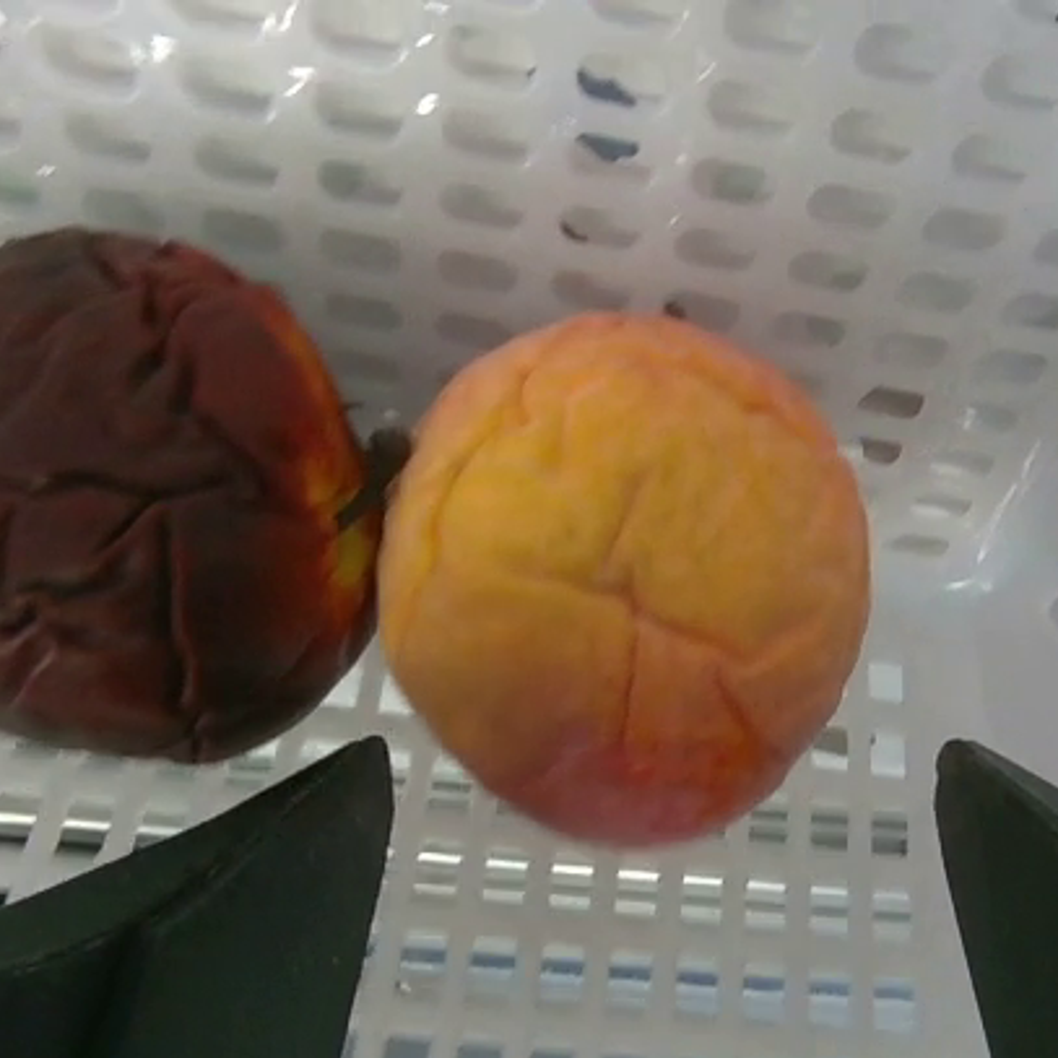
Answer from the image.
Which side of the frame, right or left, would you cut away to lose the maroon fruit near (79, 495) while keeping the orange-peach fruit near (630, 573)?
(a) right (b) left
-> (b)
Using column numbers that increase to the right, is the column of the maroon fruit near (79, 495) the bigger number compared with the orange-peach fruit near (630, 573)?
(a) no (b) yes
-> (a)
